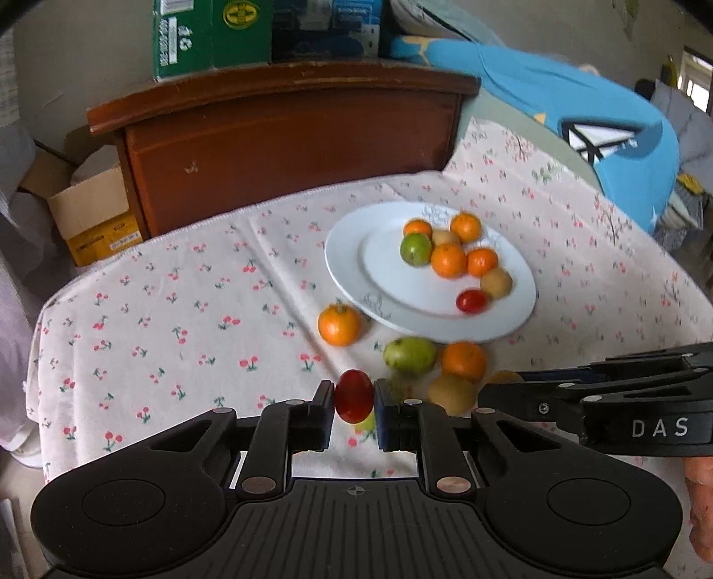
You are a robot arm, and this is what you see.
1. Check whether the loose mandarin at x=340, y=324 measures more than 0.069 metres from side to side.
no
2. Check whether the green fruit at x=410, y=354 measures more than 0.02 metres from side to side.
yes
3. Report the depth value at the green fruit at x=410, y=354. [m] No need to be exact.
0.22 metres
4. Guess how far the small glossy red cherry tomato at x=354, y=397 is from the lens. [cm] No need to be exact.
14 centimetres
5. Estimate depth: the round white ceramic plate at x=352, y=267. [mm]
289 millimetres
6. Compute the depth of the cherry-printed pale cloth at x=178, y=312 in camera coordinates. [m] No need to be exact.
0.25 metres
